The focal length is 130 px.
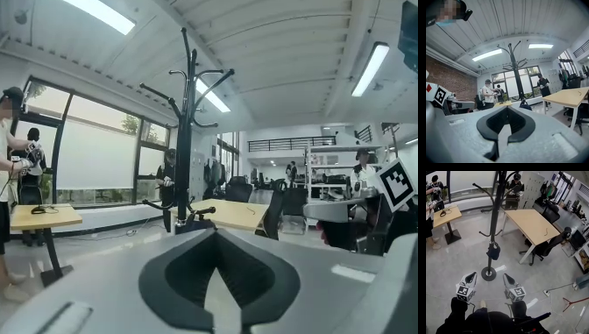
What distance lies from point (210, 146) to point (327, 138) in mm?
6017

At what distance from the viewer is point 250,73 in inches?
74.80

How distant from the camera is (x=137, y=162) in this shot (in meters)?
3.007

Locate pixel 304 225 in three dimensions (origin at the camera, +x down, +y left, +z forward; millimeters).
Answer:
(1424, -2267, 2579)

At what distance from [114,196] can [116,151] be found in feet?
3.348

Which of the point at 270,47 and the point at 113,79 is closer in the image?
the point at 270,47

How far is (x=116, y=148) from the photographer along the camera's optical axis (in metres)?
2.621

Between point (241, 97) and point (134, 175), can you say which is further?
point (134, 175)

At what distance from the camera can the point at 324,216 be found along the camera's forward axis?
0.146 metres

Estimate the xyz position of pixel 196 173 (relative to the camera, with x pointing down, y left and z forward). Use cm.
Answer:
(17.6, 35.4, 378.3)

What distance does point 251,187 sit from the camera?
212.6cm

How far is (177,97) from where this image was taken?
2801 mm

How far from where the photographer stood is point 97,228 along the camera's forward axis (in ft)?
6.356

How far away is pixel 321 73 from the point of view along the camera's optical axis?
4.923ft

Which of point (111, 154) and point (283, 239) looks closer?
point (283, 239)

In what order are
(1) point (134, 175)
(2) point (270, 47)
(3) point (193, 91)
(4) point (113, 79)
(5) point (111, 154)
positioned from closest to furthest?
(3) point (193, 91), (2) point (270, 47), (4) point (113, 79), (5) point (111, 154), (1) point (134, 175)

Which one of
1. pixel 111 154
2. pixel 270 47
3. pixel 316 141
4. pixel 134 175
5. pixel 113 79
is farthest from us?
pixel 316 141

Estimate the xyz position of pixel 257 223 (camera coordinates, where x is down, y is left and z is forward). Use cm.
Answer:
(51.5, -42.9, 109.0)

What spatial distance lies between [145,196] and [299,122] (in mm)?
4587

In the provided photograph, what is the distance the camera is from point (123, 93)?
2.242 m

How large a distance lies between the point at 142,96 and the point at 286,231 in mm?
4364

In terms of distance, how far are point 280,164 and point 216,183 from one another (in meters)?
2.511

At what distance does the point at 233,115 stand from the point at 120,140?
2953 mm
